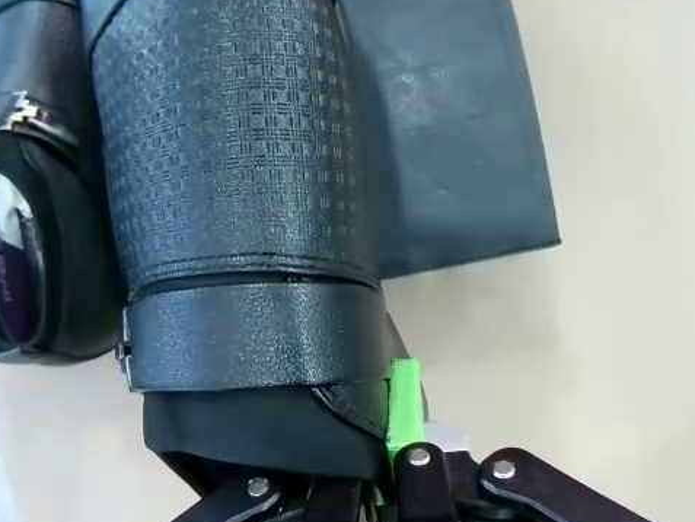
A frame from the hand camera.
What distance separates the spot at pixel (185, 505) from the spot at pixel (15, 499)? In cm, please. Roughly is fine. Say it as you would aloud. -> Twenty centimetres
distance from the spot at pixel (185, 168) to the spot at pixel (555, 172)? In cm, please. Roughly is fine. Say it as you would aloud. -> Twenty-nine centimetres
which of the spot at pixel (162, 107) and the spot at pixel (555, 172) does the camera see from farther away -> The spot at pixel (555, 172)
